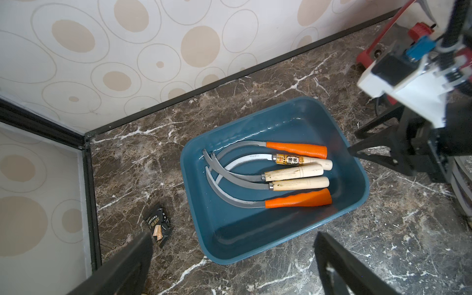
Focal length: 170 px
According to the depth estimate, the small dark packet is 37.4cm from the camera.
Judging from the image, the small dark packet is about 7.5cm long.
